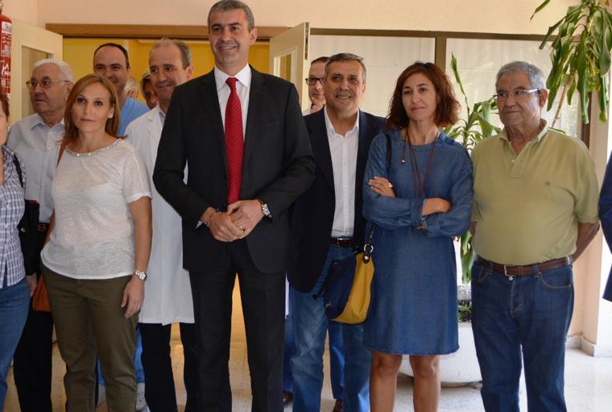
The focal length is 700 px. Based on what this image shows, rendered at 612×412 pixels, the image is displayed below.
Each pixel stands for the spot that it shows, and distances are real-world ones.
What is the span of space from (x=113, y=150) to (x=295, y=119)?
733 mm

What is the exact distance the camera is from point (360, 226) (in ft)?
9.92

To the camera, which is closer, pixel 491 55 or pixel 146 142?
pixel 146 142

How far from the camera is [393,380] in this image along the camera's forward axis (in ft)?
9.29

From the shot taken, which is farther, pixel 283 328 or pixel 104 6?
pixel 104 6

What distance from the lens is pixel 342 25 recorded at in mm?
5331

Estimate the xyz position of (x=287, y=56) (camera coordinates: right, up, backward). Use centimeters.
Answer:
(-14, 111, -515)

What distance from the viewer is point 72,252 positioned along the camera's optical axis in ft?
8.70

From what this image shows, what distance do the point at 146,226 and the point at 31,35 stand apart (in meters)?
2.57

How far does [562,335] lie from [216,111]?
155cm

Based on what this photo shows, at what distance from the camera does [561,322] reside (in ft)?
8.82

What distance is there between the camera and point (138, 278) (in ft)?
8.97

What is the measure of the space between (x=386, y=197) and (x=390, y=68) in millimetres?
2955

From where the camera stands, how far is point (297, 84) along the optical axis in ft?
15.7

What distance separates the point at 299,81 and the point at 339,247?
2013 mm

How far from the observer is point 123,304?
107 inches

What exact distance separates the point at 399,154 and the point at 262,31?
2871 millimetres

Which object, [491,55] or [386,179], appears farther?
[491,55]

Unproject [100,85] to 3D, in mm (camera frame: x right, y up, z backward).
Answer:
(-820, 479, -2733)

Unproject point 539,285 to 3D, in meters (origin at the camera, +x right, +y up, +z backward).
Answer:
(0.87, -0.30, -2.69)

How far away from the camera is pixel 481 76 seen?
5.47 m
